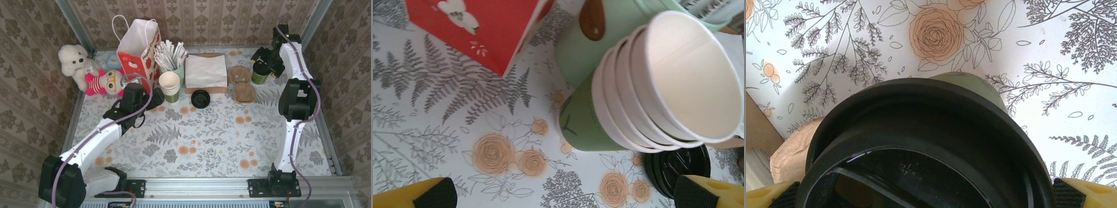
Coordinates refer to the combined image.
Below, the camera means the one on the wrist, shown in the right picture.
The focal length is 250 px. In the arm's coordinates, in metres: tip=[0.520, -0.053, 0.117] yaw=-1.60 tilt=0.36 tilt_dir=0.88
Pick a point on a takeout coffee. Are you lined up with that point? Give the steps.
Takeout coffee: pixel (929, 173)
Where the gripper would land: (928, 191)
Error right in the picture ~ 0.006 m
Error up in the picture ~ 0.020 m
Picture right, in the arm's axes = (cos(yaw), sin(yaw)) = (cos(-1.60), sin(-1.60)) = (-0.029, -1.000)
Picture up, in the arm's axes = (-sin(yaw), cos(yaw)) = (1.000, -0.029)
Move = error right * picture right + error up * picture up = 0.006 * (-0.029, -1.000) + 0.020 * (1.000, -0.029) = (0.020, -0.007) m
New position = tip + move = (0.520, -0.053) + (0.020, -0.007) = (0.540, -0.060) m
Distance to move = sqrt(0.020**2 + (-0.007)**2) = 0.021 m
Lined up (within 0.02 m)? 0.021 >= 0.02, so no
